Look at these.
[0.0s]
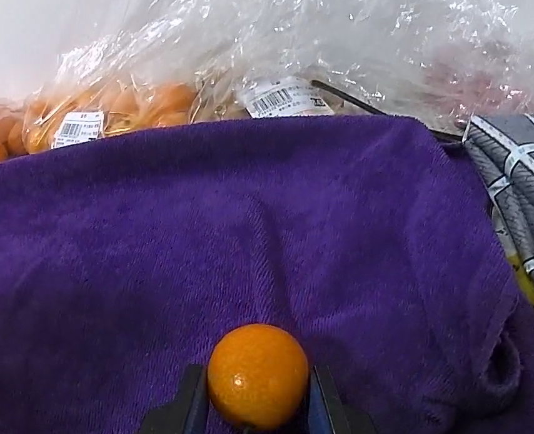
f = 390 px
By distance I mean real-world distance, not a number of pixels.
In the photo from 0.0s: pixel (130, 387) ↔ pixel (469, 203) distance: 15.6 centimeters
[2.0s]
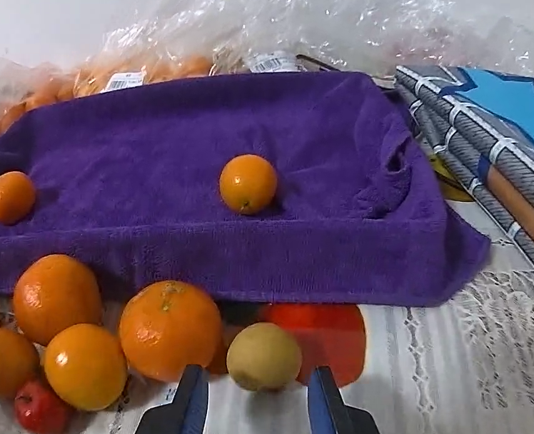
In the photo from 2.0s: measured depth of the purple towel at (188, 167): 26.4 centimeters
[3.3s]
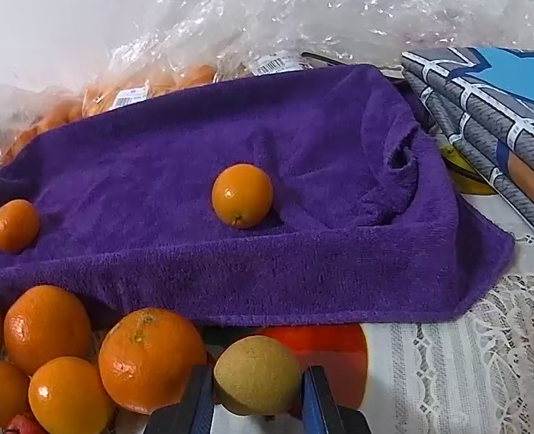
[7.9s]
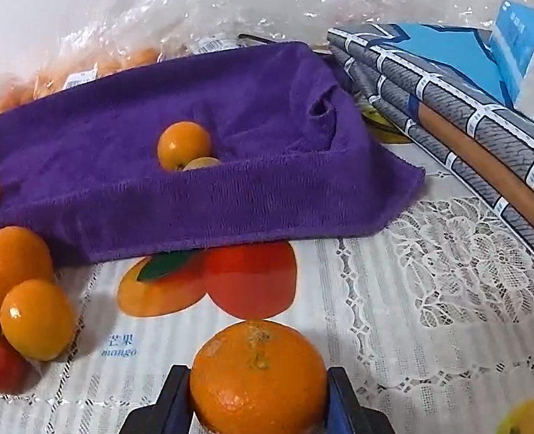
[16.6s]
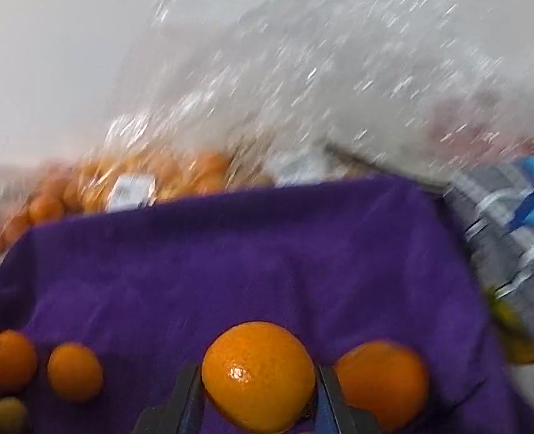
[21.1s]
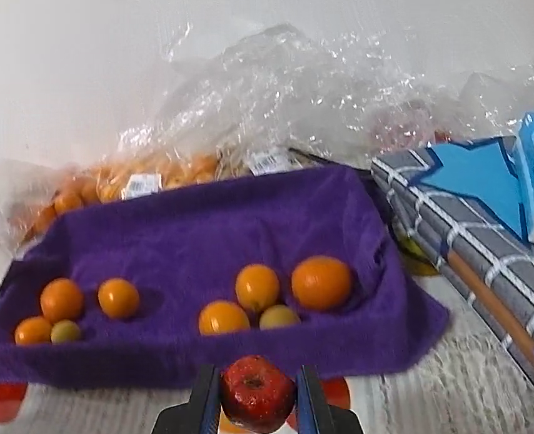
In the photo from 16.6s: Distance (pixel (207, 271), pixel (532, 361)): 21.2 centimeters
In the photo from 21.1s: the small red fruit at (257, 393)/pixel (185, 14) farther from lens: Pixel (185, 14)
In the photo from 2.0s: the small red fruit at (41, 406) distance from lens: 11.7 centimeters
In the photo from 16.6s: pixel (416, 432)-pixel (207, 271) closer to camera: Pixel (416, 432)
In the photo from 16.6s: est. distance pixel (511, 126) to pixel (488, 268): 16.3 centimeters
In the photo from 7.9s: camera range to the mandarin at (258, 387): 9.4 centimeters
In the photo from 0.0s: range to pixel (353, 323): 14.5 centimeters
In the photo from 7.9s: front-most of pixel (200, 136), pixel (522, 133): Pixel (522, 133)
